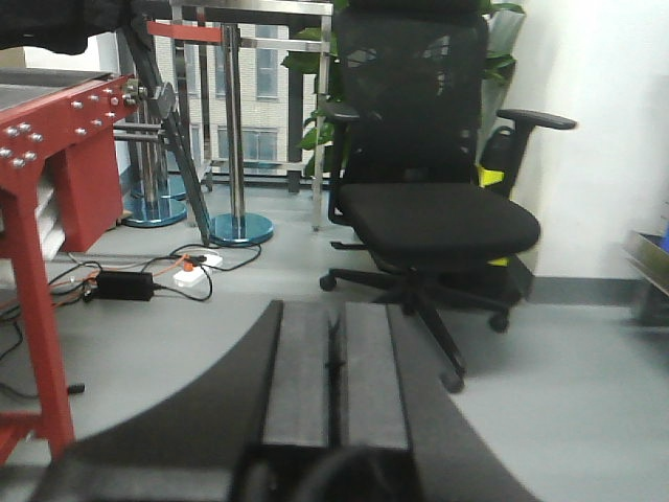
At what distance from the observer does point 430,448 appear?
7.2cm

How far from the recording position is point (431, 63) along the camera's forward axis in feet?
5.043

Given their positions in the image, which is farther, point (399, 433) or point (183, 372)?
point (183, 372)

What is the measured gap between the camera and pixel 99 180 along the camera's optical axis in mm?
1198

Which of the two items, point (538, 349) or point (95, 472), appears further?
point (538, 349)

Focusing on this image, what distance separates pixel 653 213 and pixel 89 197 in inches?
65.65

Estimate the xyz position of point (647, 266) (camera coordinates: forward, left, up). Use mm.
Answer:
(1497, -924, -112)

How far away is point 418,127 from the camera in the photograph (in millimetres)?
1581

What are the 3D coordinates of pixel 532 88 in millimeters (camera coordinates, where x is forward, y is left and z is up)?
(1805, -718, 483)

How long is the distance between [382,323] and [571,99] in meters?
1.683

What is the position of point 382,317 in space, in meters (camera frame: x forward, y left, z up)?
(0.108, -0.012, -0.019)

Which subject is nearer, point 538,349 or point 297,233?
point 538,349

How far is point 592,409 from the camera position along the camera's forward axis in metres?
1.340

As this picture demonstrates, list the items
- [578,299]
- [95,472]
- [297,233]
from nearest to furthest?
[95,472] < [578,299] < [297,233]

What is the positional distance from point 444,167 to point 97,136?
1017 millimetres

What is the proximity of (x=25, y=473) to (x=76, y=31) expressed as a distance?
0.940 metres

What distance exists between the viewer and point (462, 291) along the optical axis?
1624 mm

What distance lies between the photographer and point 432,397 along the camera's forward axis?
0.084 meters

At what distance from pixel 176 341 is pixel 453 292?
0.858 metres

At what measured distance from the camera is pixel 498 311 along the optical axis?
1641 millimetres

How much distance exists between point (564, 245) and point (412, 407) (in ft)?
5.986

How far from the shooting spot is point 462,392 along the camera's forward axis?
1379 mm

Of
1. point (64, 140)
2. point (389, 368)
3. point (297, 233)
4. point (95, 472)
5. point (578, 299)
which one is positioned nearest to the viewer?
point (95, 472)
